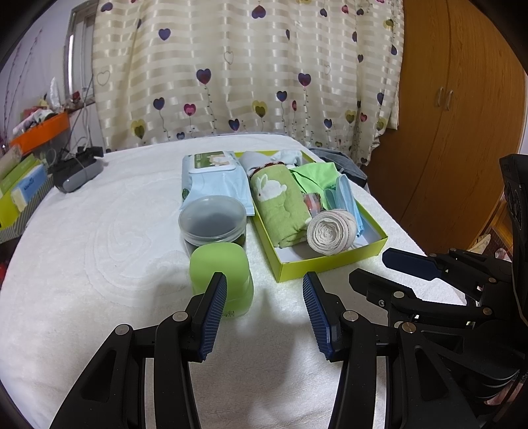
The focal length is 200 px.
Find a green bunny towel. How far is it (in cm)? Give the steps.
Position in the image: (277, 197)
Opposite edges: (265, 167), (297, 243)
Apparent size = √((297 - 265)² + (243 - 167)²) = 82 px
Real size ≈ 10.8 cm
Distance = focal length · real size / apparent size = 200 · 10.8 / 82 = 26.3 cm
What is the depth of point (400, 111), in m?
0.74
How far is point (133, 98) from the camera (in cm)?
49.0
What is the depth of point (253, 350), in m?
0.15
